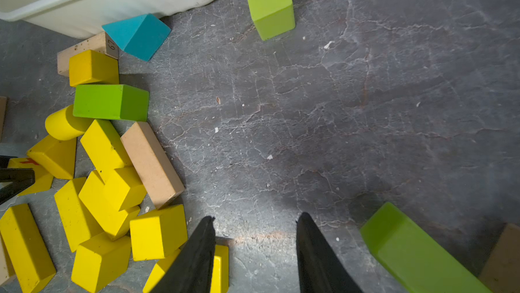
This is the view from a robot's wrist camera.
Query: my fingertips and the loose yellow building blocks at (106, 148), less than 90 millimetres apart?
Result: No.
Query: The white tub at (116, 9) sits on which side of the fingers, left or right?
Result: The white tub at (116, 9) lies to the gripper's left.
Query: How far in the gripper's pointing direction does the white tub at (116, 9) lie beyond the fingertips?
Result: The along-axis distance from the fingertips to the white tub at (116, 9) works out to 12.9 centimetres.
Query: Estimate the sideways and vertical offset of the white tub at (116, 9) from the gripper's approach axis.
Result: The sideways and vertical offset from the gripper's axis to the white tub at (116, 9) is 12.2 centimetres to the left and 9.3 centimetres up.
